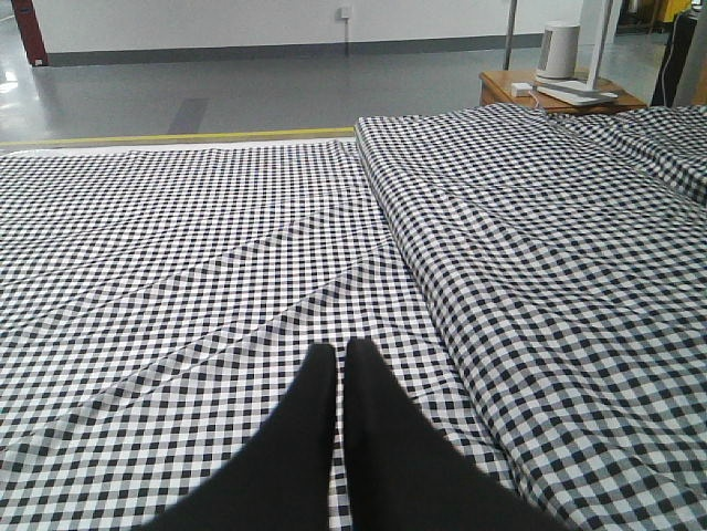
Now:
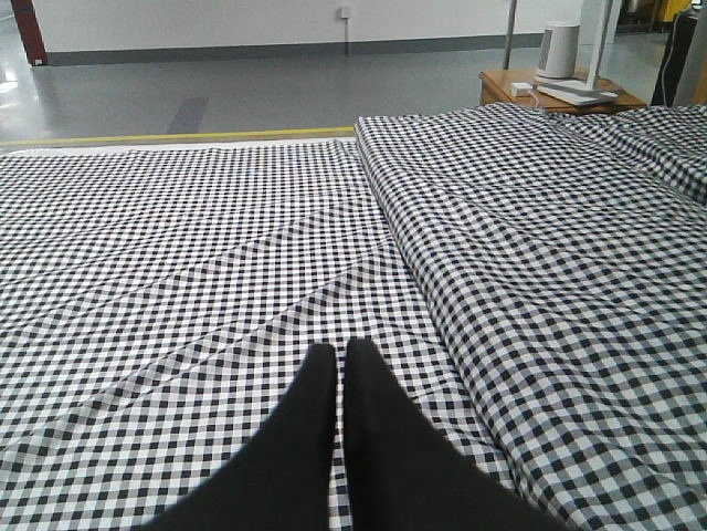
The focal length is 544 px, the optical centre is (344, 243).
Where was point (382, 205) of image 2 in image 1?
[382, 205]
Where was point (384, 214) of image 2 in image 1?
[385, 214]
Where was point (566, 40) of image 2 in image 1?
[566, 40]
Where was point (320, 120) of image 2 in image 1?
[321, 120]
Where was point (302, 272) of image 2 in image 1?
[302, 272]
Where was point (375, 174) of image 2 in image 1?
[375, 174]
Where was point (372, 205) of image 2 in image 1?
[372, 205]
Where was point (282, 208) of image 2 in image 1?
[282, 208]
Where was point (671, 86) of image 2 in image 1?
[671, 87]
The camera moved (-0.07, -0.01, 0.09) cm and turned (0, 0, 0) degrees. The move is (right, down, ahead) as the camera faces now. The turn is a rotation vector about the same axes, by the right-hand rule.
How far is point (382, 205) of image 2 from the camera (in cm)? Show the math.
Match in image 1: (382, 205)
Lens distortion: small
Corrected for the turn = (382, 205) rotated by (0, 0, 0) degrees = (382, 205)
Parallax in x = 382 - 382 = 0 px, too small to triangulate
Depth ≈ 111.0 cm
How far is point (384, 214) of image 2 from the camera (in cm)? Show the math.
Match in image 1: (385, 214)
Lens distortion: small
Corrected for the turn = (385, 214) rotated by (0, 0, 0) degrees = (385, 214)
Parallax in x = 385 - 384 = 1 px, too small to triangulate
Depth ≈ 109.5 cm
